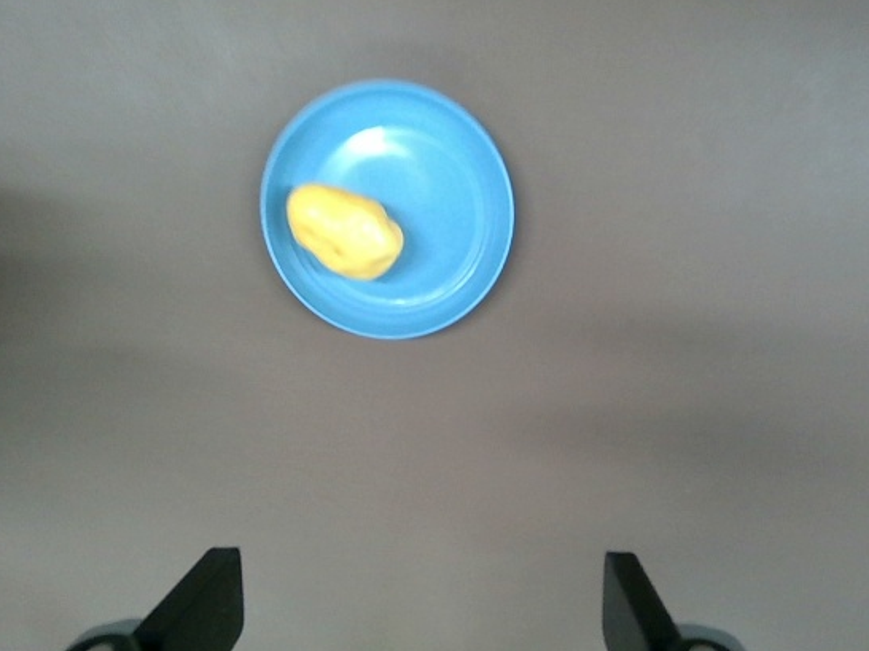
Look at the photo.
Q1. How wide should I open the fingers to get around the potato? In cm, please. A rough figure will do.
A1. 6 centimeters

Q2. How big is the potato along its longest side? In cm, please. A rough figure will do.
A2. 9 centimeters

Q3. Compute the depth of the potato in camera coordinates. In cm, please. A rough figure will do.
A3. 45 centimeters

